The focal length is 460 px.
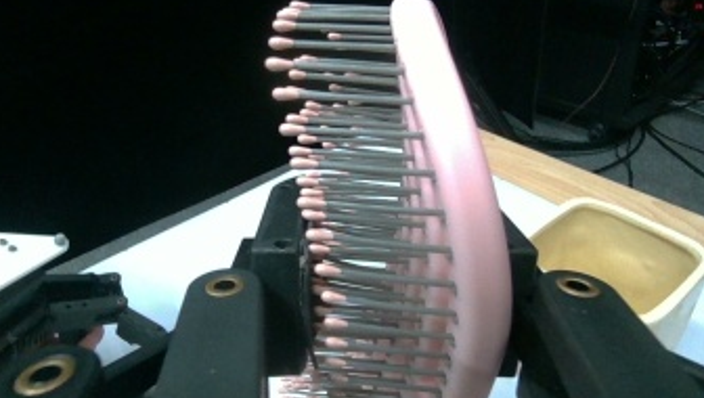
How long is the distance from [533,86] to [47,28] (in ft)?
4.215

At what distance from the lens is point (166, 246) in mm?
490

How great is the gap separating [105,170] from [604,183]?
3.504ft

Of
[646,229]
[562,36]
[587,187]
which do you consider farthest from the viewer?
[562,36]

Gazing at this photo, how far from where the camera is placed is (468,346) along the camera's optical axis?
68 millimetres

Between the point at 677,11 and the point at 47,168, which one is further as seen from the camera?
the point at 677,11

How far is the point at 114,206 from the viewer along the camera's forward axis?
3.811 feet

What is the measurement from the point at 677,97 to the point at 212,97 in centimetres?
164.8

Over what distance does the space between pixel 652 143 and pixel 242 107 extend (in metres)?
1.326

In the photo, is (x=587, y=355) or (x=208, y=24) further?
(x=208, y=24)

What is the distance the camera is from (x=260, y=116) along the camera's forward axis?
1295 mm

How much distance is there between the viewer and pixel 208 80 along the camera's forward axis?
1.149 meters

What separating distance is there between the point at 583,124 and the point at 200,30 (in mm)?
1266

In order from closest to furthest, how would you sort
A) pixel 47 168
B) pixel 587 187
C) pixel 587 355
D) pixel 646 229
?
1. pixel 587 355
2. pixel 646 229
3. pixel 587 187
4. pixel 47 168

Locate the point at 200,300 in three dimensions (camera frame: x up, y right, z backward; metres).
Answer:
(-0.015, -0.023, -0.067)

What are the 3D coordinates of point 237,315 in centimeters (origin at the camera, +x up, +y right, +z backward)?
(-1.7, -1.6, -6.4)

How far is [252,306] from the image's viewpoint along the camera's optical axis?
0.217 feet

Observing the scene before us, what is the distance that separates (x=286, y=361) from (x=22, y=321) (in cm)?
27.6

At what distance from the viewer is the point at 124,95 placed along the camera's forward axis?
3.408ft

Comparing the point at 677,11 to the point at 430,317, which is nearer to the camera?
the point at 430,317

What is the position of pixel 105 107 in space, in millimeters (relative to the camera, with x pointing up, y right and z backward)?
(213, -575, -1028)

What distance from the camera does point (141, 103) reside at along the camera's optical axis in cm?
107.2

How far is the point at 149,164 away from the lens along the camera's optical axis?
1.163 meters
